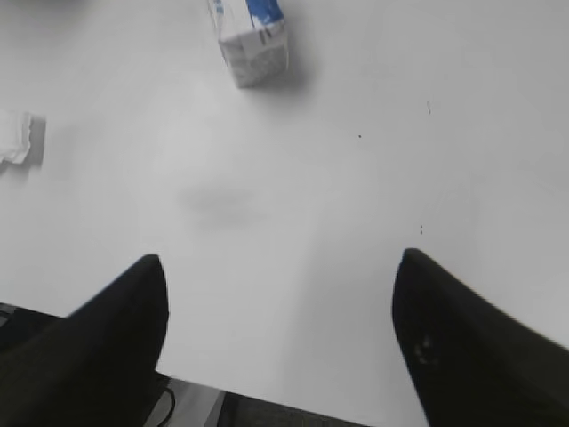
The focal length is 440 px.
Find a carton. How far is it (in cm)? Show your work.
Position in the image: (252, 36)
Edges: (219, 46), (285, 28)
Span in pixels = sqrt((285 - 219)**2 + (46 - 28)**2) = 68 px
True span ~ 3.5 cm
Depth = focal length * true span / span in pixels = 440 * 3.5 / 68 = 22.6 cm
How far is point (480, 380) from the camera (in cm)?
7.5
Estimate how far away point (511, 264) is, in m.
0.32
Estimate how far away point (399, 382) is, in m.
0.32
